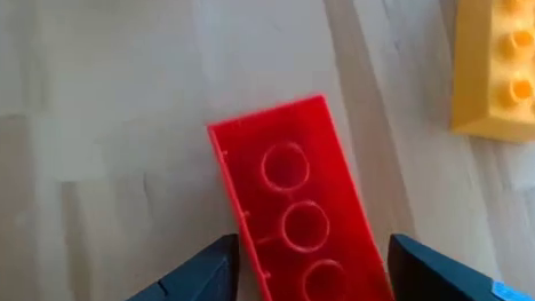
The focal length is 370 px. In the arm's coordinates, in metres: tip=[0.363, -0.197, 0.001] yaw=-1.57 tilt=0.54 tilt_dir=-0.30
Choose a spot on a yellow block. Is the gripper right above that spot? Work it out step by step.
Yellow block: at (514, 54)
Going straight down, the gripper lands at: (318, 249)
Offset right in the picture ≈ 0.059 m
Offset up in the picture ≈ 0.059 m
Picture right, in the arm's axes = (cos(yaw), sin(yaw)) = (cos(-1.57), sin(-1.57)) = (0.001, -1.000)
Picture up, in the arm's axes = (-sin(yaw), cos(yaw)) = (1.000, 0.001)
Move = offset right × picture right + offset up × picture up = 0.059 × (0.001, -1.000) + 0.059 × (1.000, 0.001) = (0.059, -0.059) m
Goal = tip + move = (0.363, -0.197) + (0.059, -0.059) = (0.422, -0.256) m
Length of the move = √(0.059² + (-0.059)²) = 0.083 m
Lined up (within 0.02 m)? 0.083 ≥ 0.02, so no
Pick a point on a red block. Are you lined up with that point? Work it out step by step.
Red block: at (303, 227)
Going straight down, the gripper lands at: (318, 249)
Offset right in the picture ≈ -0.007 m
Offset up in the picture ≈ 0.006 m
Picture right, in the arm's axes = (cos(yaw), sin(yaw)) = (cos(-1.57), sin(-1.57)) = (0.001, -1.000)
Picture up, in the arm's axes = (-sin(yaw), cos(yaw)) = (1.000, 0.001)
Move = offset right × picture right + offset up × picture up = -0.007 × (0.001, -1.000) + 0.006 × (1.000, 0.001) = (0.006, 0.007) m
Goal = tip + move = (0.363, -0.197) + (0.006, 0.007) = (0.369, -0.190) m
Length of the move = √(0.006² + 0.007²) = 0.009 m
Lined up (within 0.02 m)? 0.009 < 0.02, so yes
